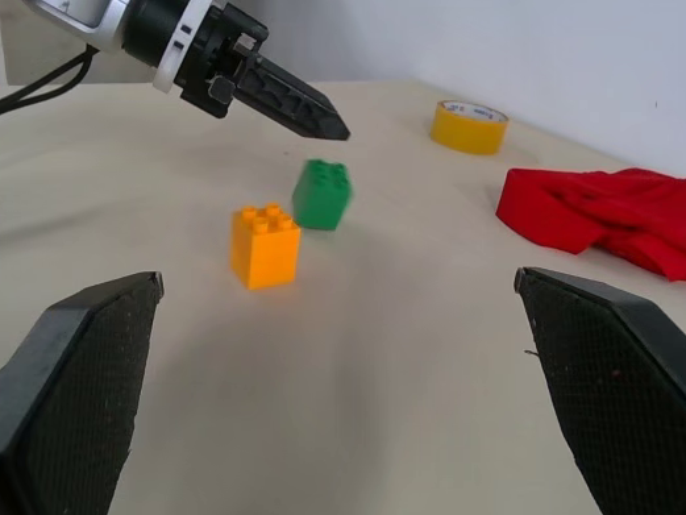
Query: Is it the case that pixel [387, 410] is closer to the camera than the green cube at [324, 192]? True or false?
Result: true
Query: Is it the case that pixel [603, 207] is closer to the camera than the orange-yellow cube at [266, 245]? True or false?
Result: false
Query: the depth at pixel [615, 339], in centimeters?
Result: about 7.4 cm
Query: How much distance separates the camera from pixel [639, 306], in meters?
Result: about 0.076 m
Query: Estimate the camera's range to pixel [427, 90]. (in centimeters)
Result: about 85.8 cm
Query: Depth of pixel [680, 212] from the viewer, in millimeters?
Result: about 431 mm
